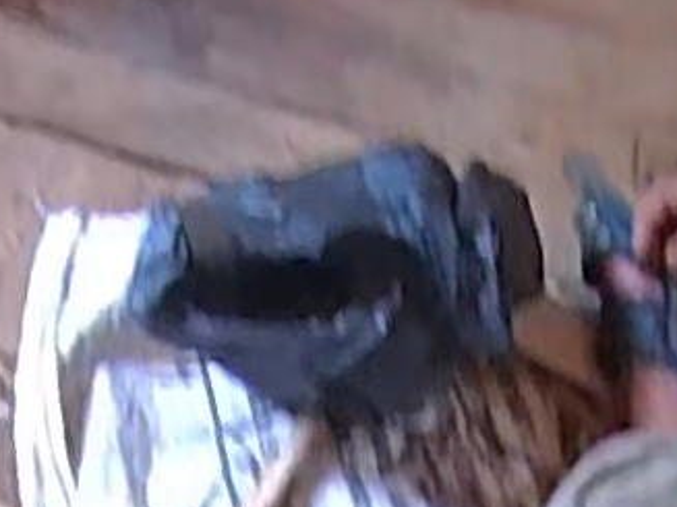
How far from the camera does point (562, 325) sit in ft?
3.457

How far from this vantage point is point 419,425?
39.03 inches

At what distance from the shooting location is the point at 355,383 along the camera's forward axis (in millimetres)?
901

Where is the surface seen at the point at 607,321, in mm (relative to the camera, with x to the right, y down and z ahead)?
(188, 47, 1018)

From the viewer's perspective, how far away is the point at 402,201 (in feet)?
2.900

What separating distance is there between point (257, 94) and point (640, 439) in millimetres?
419

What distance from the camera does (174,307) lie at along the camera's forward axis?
0.844 m

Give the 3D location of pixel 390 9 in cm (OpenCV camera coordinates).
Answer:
(4.4, -21.4, 122.1)

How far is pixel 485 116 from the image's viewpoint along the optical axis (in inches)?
45.89

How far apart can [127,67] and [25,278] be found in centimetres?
23.4

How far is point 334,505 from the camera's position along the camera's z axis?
0.928 m

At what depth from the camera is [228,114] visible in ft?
3.731

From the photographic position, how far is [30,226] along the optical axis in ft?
3.362

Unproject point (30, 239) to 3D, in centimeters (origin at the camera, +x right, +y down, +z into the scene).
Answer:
(-22.9, -1.1, 101.9)
